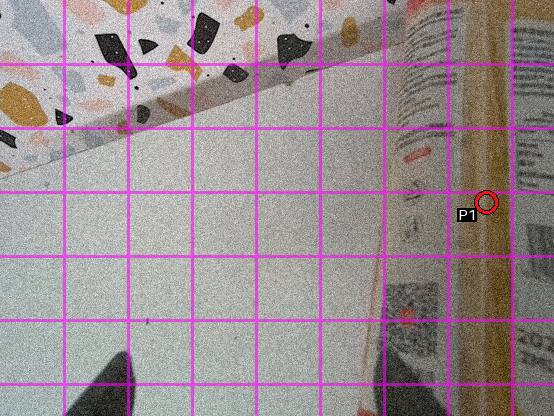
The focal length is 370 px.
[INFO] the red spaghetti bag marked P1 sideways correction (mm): right 86
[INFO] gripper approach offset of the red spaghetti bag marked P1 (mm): 55
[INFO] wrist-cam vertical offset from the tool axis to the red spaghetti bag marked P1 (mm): up 13
